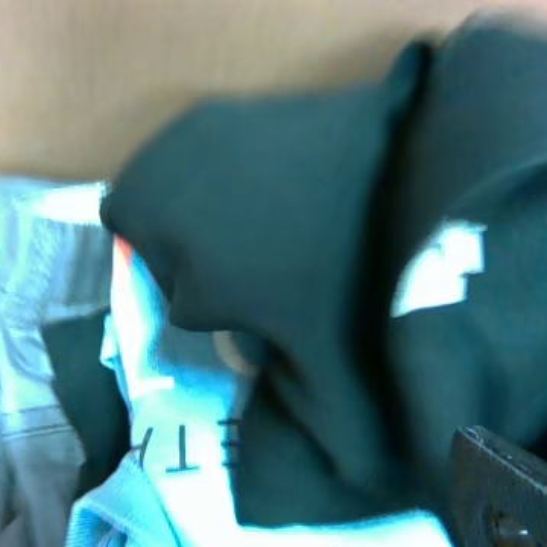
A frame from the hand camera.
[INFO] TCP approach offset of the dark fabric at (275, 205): 5.4 cm
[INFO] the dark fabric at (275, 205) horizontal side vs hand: Right
